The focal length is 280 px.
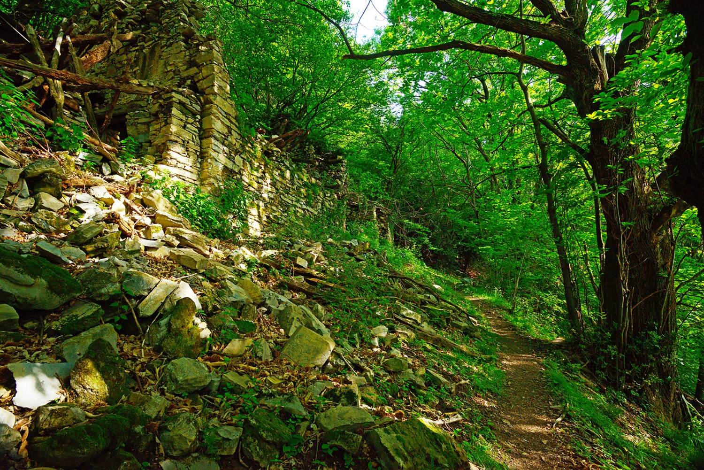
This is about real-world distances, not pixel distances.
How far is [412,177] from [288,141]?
1010cm

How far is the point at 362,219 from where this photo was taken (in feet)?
38.2

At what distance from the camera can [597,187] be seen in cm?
491

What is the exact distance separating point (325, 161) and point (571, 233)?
8.45 metres

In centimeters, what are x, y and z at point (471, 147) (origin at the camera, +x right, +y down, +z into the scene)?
(614, -449, 1445)

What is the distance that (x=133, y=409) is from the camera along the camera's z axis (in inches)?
65.8

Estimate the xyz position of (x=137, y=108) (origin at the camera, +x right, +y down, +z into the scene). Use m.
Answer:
(-4.35, -2.57, 5.73)

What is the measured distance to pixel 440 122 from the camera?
1167cm

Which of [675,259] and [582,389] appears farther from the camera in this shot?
[675,259]

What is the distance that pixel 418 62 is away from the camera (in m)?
8.25

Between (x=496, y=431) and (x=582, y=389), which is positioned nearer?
(x=496, y=431)

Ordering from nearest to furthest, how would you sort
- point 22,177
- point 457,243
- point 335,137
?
point 22,177 → point 335,137 → point 457,243

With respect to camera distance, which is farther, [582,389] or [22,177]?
[582,389]

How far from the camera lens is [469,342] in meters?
5.86

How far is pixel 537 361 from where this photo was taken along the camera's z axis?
18.9 feet

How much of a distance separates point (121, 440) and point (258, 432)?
77 centimetres

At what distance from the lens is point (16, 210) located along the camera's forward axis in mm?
2734

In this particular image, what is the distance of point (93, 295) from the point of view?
88.2 inches

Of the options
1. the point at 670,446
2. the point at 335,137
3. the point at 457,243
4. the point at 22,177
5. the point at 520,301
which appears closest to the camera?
the point at 22,177

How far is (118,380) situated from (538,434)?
4.35 m

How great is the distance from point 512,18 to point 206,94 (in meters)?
6.02

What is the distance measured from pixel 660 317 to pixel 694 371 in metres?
3.16

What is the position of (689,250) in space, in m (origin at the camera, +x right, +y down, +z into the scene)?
(6.37, 0.29, 5.33)
